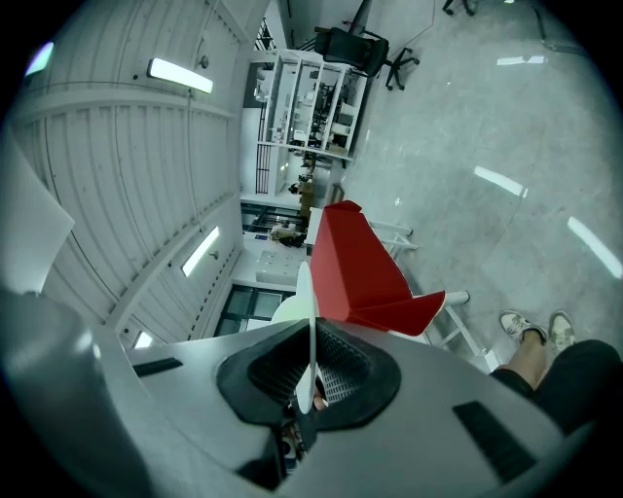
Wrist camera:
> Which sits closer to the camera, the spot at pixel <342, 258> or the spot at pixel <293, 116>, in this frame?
The spot at pixel <342, 258>.
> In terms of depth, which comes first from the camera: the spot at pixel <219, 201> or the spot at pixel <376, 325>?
The spot at pixel <376, 325>.
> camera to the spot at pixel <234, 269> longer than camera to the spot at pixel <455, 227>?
Yes.
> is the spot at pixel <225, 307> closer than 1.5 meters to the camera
No.
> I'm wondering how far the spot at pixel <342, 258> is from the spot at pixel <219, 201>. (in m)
2.71 meters.
